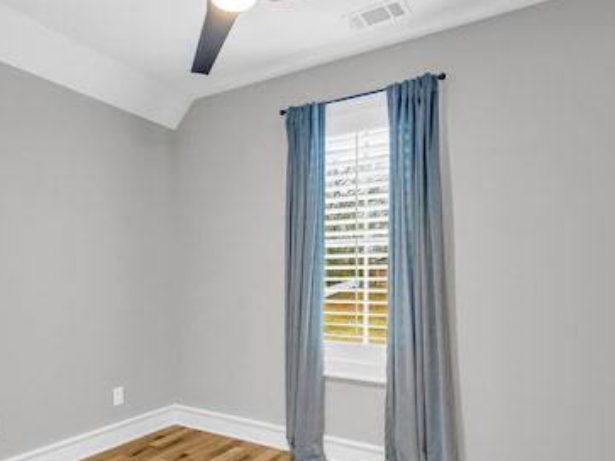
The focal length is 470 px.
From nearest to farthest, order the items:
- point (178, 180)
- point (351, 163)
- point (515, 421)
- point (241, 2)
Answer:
point (241, 2) → point (515, 421) → point (351, 163) → point (178, 180)

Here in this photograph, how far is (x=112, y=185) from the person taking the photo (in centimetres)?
333

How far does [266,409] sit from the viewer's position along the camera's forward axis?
3.28 metres

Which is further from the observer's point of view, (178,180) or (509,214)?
(178,180)

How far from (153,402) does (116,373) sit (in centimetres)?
45

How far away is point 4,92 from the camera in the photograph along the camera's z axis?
2.70m

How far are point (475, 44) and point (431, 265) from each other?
4.09ft

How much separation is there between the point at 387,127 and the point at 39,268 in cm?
234

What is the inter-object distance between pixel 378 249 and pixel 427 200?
465 millimetres

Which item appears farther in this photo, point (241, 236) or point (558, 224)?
point (241, 236)

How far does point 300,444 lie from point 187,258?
169 cm

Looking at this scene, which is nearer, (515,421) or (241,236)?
(515,421)

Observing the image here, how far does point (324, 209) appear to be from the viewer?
3180 millimetres

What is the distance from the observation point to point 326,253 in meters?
3.21

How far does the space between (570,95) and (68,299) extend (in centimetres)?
310

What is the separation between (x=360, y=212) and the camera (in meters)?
3.14

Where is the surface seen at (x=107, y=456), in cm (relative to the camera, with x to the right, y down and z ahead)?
(-135, 153, 293)

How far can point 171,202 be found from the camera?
3.84m

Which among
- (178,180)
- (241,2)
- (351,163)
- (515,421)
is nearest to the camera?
(241,2)

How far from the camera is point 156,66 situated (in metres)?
3.37

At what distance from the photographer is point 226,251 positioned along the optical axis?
3.58m

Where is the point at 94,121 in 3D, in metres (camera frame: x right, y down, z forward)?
(-1.48, -0.74, 3.23)

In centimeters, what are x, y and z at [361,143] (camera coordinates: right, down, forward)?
(33, -55, 318)
